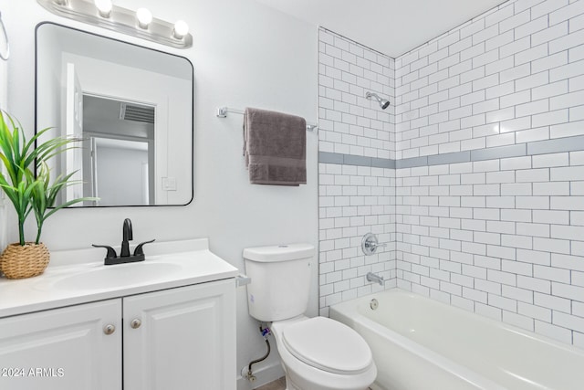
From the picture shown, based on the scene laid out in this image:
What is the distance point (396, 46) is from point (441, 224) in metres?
1.54

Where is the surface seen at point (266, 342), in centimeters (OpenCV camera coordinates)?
(-16, 96, 177)

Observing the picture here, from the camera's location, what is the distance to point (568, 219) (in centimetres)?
154

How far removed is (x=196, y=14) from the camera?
5.20ft

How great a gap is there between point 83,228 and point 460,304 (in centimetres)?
245

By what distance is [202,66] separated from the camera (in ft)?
5.25

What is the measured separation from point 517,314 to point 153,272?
218cm

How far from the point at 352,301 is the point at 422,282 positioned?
2.10 feet

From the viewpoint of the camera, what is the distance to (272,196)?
1.85 m

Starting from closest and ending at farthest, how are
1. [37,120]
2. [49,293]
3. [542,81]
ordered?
[49,293], [37,120], [542,81]

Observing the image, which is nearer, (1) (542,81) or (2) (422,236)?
(1) (542,81)

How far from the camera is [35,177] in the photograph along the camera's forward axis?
3.95 ft

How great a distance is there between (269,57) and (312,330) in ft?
5.72

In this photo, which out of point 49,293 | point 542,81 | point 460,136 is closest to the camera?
point 49,293

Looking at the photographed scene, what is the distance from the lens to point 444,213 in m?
2.13

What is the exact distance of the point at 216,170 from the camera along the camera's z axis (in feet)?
5.39

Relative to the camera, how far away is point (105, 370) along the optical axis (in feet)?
2.99

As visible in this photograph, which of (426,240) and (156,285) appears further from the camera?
(426,240)

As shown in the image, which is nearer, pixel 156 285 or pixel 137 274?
pixel 156 285

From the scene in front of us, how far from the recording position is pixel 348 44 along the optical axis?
222 centimetres

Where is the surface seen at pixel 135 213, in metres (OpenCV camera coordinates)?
(-0.82, 0.10, 1.42)

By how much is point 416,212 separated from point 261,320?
156 centimetres

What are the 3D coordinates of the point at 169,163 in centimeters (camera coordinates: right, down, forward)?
(-68, -18, 150)
